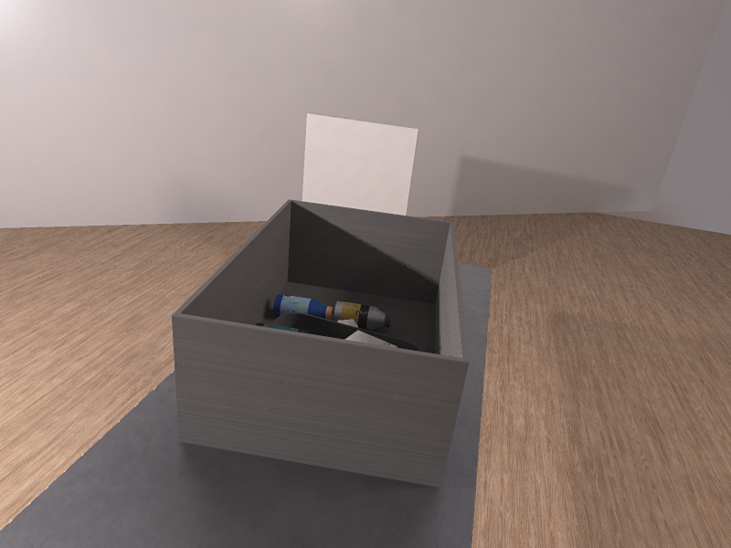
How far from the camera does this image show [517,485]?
5.447 ft

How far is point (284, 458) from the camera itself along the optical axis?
757 millimetres

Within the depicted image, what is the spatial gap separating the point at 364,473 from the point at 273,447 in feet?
0.46

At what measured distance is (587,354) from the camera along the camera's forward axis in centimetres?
247.5

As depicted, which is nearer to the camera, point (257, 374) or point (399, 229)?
point (257, 374)

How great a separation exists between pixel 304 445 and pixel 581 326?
236.5cm

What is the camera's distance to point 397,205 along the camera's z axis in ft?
8.05

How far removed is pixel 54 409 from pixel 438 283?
1.43 meters

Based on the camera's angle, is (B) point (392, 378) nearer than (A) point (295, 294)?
Yes

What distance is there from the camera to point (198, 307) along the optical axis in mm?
749

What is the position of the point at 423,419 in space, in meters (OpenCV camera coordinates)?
(0.080, 0.201, 0.697)

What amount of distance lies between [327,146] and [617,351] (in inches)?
69.31

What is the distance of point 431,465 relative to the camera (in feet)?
2.39

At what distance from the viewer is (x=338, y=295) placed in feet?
4.16

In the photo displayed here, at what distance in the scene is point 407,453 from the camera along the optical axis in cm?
72.4

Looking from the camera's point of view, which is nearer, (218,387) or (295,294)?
(218,387)

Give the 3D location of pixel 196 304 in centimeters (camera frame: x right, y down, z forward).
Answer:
(-24.7, 4.5, 74.0)
